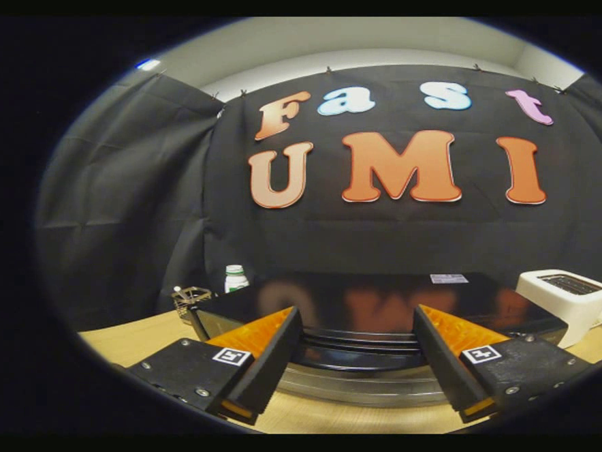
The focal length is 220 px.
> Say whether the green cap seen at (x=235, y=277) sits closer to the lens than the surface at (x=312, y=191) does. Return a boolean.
true
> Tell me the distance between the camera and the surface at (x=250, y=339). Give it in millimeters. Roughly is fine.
approximately 104 mm
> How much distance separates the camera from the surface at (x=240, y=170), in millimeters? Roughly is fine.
approximately 910 mm
